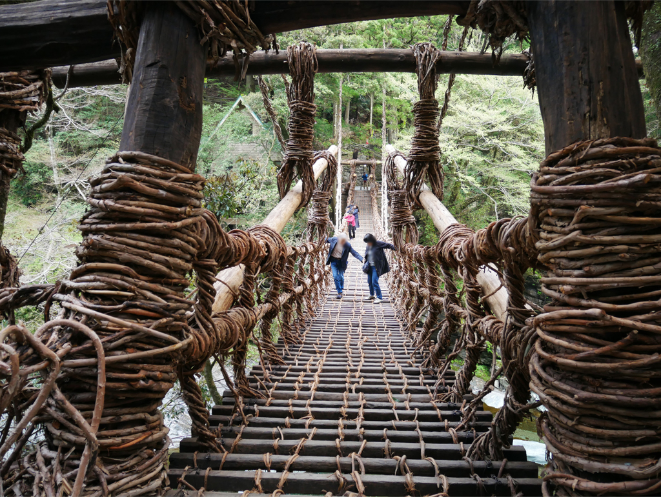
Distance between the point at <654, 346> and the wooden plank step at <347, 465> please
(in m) 1.53
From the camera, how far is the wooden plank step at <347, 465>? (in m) 2.29
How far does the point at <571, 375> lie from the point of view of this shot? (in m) 1.64
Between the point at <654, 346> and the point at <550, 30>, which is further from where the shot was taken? point at <550, 30>
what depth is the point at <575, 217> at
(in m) 1.61
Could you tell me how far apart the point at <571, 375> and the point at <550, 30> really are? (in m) 1.39
